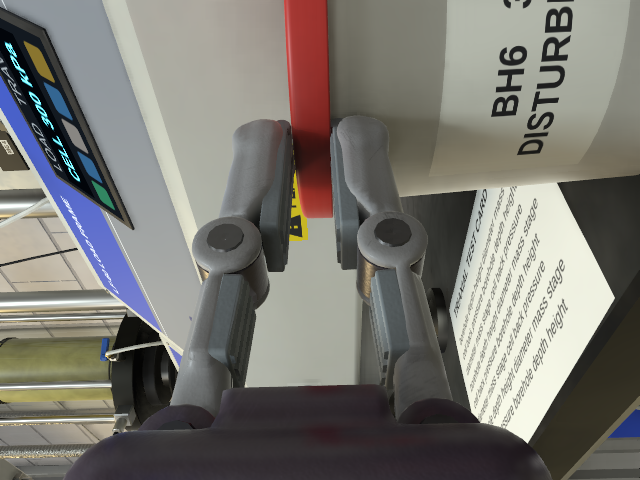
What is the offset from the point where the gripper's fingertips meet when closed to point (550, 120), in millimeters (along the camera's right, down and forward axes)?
(57, -14, 6)

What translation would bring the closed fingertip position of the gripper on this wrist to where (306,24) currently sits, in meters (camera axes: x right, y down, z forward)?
(-0.001, -0.030, -0.011)

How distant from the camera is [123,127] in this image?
0.893 ft

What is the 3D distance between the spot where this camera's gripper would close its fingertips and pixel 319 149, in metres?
0.007

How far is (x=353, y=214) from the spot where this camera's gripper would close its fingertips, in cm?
2.3

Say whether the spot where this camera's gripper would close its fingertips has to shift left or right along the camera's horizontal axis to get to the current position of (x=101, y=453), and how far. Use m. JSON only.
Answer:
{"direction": "left", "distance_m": 0.023}

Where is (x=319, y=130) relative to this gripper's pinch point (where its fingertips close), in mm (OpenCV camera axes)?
(2, -10, -1)

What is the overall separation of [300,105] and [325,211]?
39mm

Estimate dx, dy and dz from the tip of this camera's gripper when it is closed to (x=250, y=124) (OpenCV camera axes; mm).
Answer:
(-14, -12, 0)

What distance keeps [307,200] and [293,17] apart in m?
0.047

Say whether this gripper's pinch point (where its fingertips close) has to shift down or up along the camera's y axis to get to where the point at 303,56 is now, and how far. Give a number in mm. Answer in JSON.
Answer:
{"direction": "up", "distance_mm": 24}

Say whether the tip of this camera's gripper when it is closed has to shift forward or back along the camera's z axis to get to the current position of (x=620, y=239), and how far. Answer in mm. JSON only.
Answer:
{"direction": "forward", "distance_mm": 52}

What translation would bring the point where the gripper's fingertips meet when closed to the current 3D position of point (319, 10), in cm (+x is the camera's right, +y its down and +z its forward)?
(0.2, -3.2, -1.2)

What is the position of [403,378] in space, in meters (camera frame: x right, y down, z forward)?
(0.013, 0.021, 0.081)

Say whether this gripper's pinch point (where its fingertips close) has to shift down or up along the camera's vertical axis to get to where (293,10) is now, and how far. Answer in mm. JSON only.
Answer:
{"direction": "up", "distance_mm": 32}

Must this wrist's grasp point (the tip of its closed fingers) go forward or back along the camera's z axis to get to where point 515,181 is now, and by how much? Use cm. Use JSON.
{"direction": "forward", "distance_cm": 3.0}

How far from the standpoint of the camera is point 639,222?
0.160m

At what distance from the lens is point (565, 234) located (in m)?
0.210

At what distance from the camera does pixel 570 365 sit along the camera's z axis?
210 millimetres
